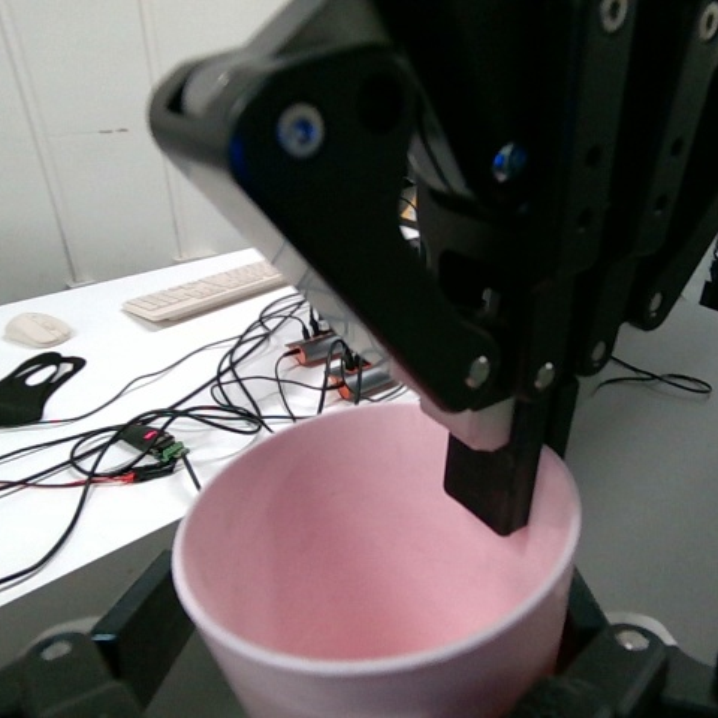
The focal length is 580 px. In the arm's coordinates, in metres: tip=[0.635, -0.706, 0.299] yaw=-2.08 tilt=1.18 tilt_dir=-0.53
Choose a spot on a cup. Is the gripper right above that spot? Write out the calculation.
Cup: pixel (368, 578)
Spot straight below the gripper: (364, 631)
Offset right in the picture ~ 0.000 m
Offset up in the picture ~ 0.009 m
Picture right, in the arm's axes = (cos(yaw), sin(yaw)) = (cos(-2.08), sin(-2.08)) = (-0.487, -0.873)
Picture up, in the arm's axes = (-sin(yaw), cos(yaw)) = (0.873, -0.487)
Move = offset right * picture right + offset up * picture up = 0.000 * (-0.487, -0.873) + 0.009 * (0.873, -0.487) = (0.008, -0.004) m
Goal = tip + move = (0.635, -0.706) + (0.008, -0.004) = (0.643, -0.710) m
Length of the move = sqrt(0.008**2 + (-0.004)**2) = 0.009 m
Lined up (within 0.02 m)? 0.009 < 0.02, so yes
